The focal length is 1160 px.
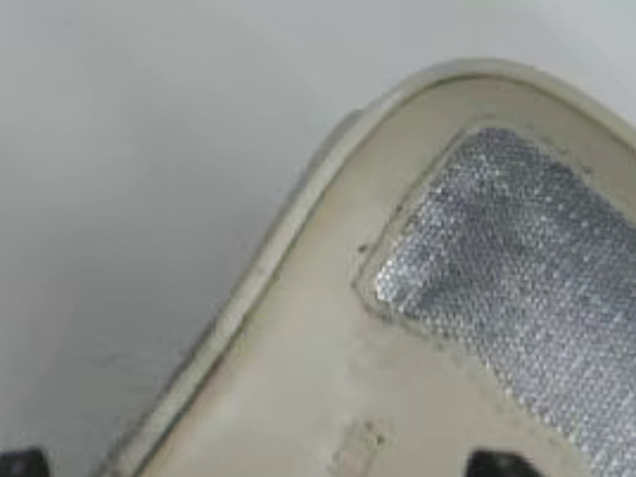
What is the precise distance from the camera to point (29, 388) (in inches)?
13.04

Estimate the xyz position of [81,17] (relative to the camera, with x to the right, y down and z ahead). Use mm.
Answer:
(-79, -74, 385)

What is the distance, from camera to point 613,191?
0.229 m

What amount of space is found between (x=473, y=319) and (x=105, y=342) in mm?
155

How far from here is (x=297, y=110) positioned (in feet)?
1.274

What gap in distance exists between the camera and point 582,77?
1.375 ft

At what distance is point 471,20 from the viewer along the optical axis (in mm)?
419

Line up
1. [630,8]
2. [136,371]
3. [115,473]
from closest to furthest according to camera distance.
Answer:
[115,473]
[136,371]
[630,8]

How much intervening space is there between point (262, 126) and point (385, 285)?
0.581 ft

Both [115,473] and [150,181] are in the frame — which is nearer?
[115,473]

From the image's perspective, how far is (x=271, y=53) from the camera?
396mm

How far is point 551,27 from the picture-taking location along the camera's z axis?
1.396 feet

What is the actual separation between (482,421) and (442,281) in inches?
1.05

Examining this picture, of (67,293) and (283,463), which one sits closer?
(283,463)

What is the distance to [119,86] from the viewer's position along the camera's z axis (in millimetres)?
377

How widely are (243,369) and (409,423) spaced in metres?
0.031

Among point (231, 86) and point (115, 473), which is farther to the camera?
point (231, 86)

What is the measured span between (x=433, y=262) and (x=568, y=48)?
0.227 m

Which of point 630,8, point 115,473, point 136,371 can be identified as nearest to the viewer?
point 115,473

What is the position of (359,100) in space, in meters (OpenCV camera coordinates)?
(0.014, -0.047, 0.395)

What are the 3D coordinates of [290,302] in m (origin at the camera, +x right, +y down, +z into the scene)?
(-0.005, 0.011, 0.208)

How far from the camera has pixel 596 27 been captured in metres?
0.430
